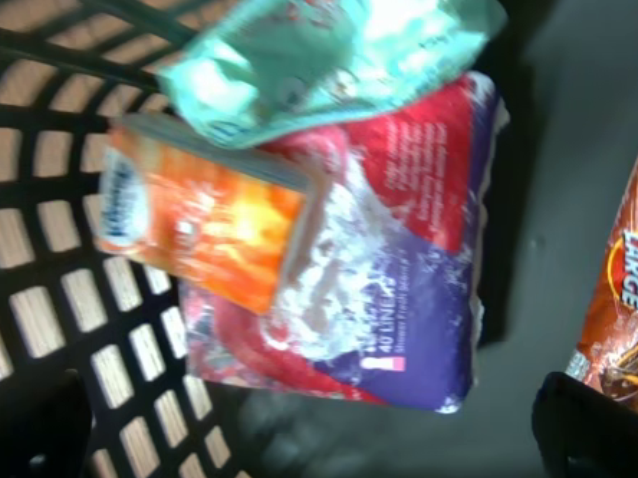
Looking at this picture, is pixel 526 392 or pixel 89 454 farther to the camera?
pixel 526 392

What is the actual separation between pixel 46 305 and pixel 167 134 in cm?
8.3

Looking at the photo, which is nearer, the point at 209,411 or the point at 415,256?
the point at 415,256

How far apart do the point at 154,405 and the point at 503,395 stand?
16.8cm

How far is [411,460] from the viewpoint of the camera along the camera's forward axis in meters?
0.249

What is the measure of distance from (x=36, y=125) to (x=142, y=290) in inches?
3.53

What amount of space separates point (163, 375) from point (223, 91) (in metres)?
0.145

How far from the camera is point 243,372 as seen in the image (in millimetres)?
202

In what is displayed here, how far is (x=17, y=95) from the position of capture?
155 mm

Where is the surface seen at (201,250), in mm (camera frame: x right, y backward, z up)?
(-41, -163, -4)

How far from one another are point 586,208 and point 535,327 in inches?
2.34

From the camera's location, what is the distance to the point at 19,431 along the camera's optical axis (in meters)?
0.073

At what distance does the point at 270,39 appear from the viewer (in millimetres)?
151

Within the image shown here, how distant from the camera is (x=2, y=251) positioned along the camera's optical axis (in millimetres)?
165

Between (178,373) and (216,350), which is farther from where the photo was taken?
(178,373)

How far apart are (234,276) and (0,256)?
0.278 ft

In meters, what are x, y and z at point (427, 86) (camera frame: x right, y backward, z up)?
(0.037, -0.160, 0.052)

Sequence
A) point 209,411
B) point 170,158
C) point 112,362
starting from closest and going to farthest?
point 170,158, point 112,362, point 209,411

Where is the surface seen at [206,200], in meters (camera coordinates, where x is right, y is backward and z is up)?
(-0.038, -0.156, 0.013)

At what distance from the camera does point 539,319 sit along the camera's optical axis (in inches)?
8.65

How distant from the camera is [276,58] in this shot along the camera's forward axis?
15.3cm

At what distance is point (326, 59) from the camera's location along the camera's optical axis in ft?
0.525

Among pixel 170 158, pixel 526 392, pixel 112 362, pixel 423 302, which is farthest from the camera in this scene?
pixel 526 392
